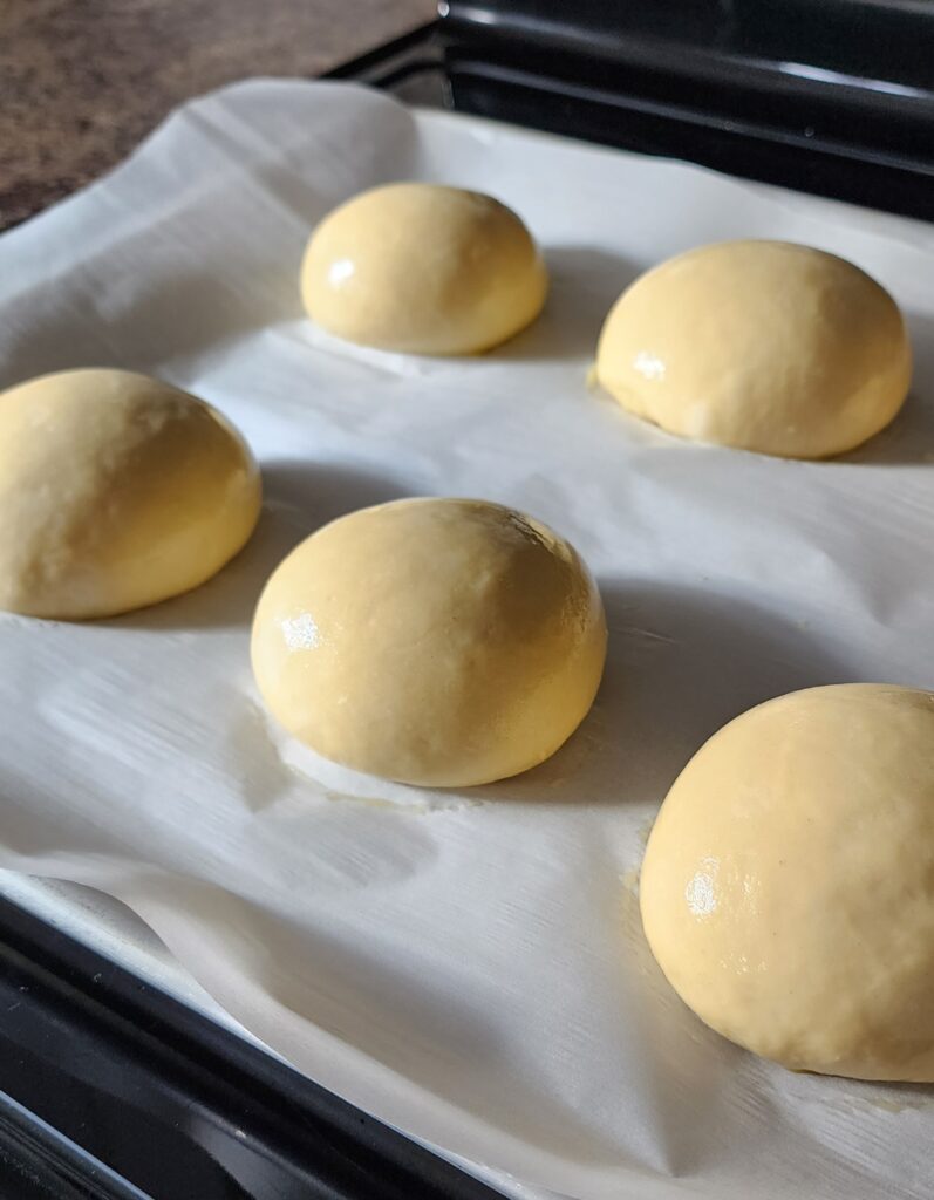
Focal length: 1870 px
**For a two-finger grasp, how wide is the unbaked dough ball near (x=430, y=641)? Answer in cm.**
8.8 cm

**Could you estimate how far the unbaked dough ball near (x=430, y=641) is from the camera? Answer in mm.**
459 mm

